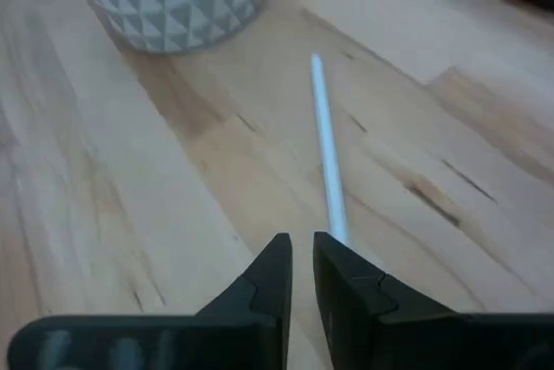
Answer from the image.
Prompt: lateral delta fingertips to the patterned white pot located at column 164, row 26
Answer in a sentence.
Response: The left-right offset of the patterned white pot located at column 164, row 26 with respect to the end effector is 8.1 centimetres left.

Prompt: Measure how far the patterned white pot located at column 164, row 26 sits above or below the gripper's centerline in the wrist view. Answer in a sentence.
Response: In the wrist view, the vertical jog that puts the tool tip in line with the patterned white pot located at column 164, row 26 is 7.8 centimetres up.

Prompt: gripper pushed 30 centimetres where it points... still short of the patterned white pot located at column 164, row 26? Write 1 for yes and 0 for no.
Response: 0

